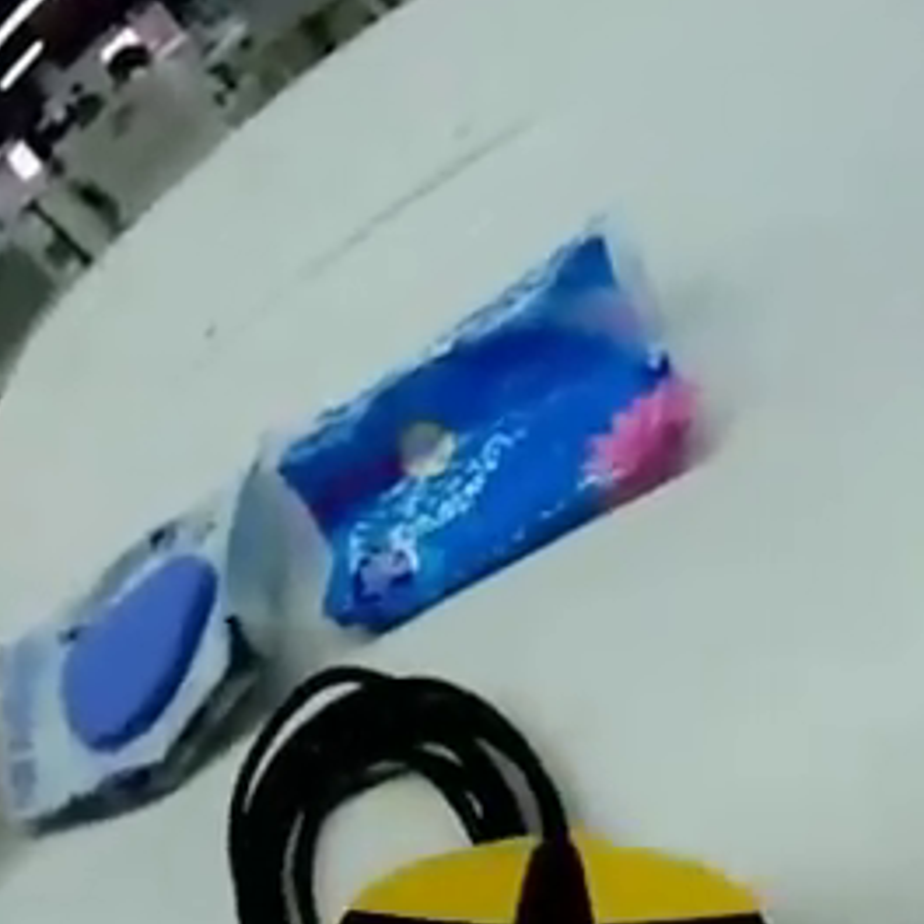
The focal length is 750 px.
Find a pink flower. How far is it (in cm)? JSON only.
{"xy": [645, 446], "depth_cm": 20.1}
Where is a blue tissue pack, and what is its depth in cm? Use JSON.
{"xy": [544, 418], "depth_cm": 22.7}
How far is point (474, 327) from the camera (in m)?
0.24
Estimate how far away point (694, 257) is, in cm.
24.4
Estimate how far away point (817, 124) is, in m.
0.25
